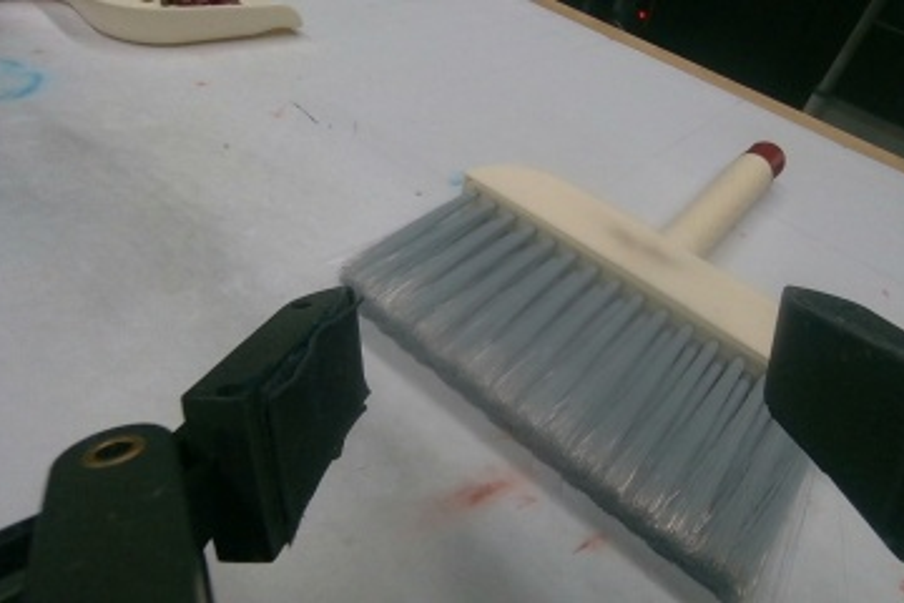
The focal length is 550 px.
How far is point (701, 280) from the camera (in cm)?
19.3
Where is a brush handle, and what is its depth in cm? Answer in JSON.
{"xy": [701, 224], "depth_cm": 23.5}
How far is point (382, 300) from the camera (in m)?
0.171
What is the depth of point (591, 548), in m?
0.141
